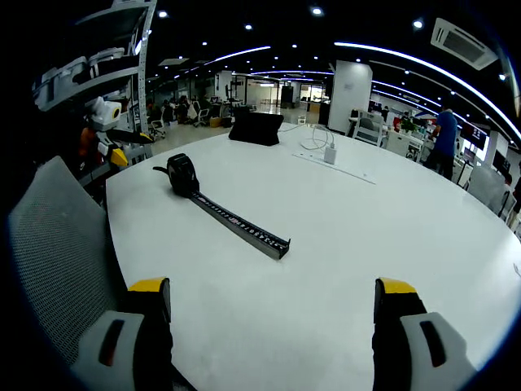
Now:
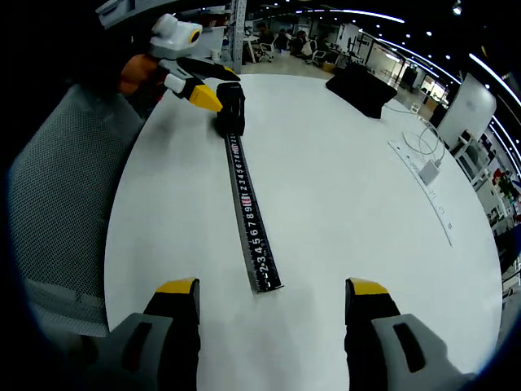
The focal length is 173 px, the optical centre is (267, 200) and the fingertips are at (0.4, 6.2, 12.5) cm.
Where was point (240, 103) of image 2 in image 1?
[192, 166]
